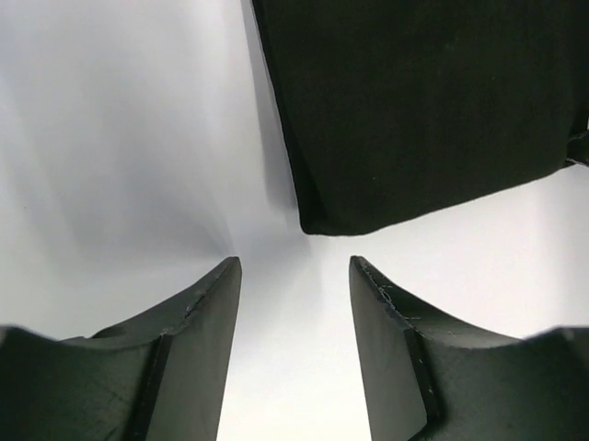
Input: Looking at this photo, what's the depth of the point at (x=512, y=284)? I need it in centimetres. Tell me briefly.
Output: I'd estimate 23.6 cm.
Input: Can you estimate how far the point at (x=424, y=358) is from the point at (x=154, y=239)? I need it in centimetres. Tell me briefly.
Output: They're about 11.3 cm apart.
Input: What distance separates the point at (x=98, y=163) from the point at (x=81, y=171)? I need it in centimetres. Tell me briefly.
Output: roughly 0.6 cm
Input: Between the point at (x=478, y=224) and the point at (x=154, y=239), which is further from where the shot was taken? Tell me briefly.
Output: My answer is the point at (x=478, y=224).
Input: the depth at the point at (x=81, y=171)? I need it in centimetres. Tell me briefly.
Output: About 12.8 cm.
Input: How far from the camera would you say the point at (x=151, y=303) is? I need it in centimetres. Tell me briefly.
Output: The camera is 14.7 cm from the point at (x=151, y=303).
